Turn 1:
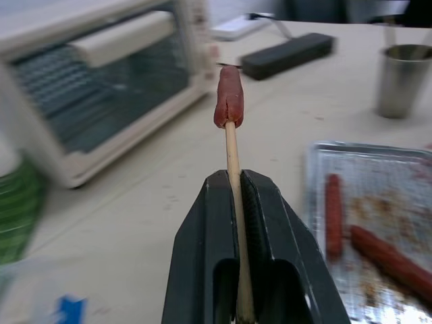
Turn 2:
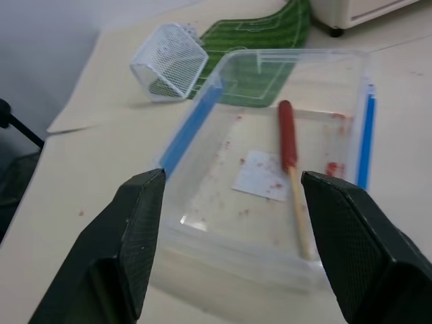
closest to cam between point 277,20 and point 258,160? Point 258,160.
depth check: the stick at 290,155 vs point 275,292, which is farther The stick at 290,155.
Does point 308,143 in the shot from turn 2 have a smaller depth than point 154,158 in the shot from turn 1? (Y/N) Y.
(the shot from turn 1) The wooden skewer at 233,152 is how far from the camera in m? About 0.107 metres.
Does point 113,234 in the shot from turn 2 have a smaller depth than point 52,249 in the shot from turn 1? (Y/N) Y.
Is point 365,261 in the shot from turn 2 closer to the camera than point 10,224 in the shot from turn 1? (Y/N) Y.
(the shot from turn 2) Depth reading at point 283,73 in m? About 0.336 metres.
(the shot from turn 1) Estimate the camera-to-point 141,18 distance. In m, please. About 0.298 metres.
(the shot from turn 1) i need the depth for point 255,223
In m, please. About 0.069 metres.
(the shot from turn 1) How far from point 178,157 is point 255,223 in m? About 0.309 metres.
